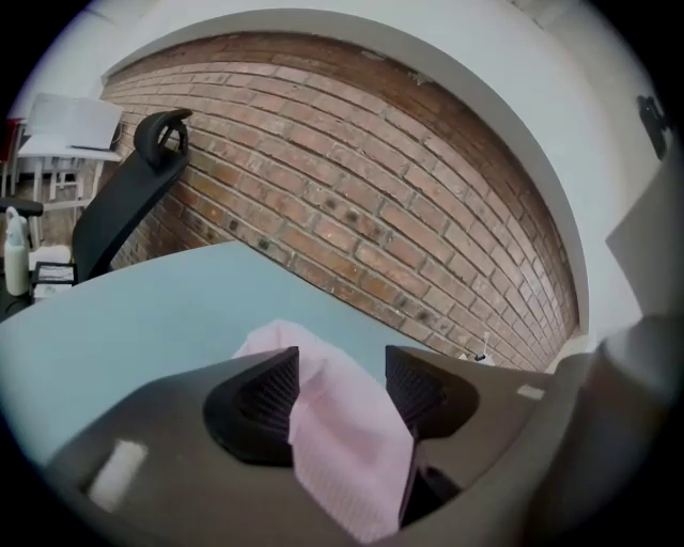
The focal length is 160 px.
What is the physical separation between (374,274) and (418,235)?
0.154 meters

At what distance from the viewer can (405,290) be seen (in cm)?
43.1

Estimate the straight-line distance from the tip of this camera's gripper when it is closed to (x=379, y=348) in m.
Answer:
0.262

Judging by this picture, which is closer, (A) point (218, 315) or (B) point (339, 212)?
(A) point (218, 315)

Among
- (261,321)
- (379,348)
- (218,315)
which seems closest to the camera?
(218,315)

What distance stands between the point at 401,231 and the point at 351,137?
0.888 feet

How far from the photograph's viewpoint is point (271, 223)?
39.4 cm

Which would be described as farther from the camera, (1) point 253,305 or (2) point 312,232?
(2) point 312,232

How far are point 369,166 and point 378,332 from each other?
1.381ft

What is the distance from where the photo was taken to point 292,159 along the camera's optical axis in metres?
0.351

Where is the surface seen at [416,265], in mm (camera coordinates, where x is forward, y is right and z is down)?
(411, 204, -17)

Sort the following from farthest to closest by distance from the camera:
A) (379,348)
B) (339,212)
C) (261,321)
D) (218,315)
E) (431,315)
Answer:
(431,315)
(339,212)
(379,348)
(261,321)
(218,315)

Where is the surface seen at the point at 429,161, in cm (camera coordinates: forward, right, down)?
(33.8, 22.8, -28.4)

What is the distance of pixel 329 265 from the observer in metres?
0.418

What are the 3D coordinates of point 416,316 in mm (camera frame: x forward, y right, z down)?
(452, 229, 137)

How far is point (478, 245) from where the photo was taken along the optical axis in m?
0.389

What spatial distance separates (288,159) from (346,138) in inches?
6.17

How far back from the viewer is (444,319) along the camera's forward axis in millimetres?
455

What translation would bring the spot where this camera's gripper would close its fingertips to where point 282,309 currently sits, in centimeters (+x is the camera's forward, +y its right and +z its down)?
(17.0, -11.3, 1.5)

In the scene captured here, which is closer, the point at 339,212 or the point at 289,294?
the point at 289,294

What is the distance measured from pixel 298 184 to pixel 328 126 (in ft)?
0.561

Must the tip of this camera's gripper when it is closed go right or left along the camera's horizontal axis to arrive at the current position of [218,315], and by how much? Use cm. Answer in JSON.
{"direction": "left", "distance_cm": 17.3}

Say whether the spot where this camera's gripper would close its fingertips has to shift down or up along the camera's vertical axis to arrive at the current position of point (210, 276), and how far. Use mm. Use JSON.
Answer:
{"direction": "up", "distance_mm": 46}

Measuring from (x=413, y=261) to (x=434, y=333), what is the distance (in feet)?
0.878

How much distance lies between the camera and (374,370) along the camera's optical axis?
0.257 meters

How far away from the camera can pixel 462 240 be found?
388mm

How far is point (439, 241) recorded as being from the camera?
1.287ft
